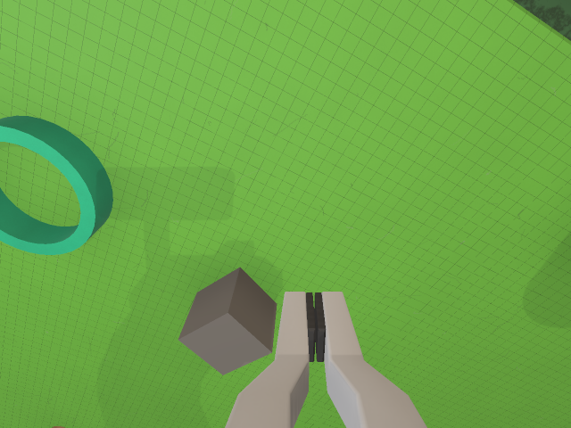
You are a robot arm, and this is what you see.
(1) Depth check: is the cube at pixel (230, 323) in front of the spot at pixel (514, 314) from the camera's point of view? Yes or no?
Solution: Yes.
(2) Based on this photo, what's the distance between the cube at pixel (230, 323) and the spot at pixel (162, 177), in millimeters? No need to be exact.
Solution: 113
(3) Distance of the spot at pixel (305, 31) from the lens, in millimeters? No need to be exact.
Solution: 184
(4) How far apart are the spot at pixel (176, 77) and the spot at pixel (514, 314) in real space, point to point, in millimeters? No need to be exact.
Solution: 322
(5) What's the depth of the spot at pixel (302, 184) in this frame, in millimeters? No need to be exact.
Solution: 230
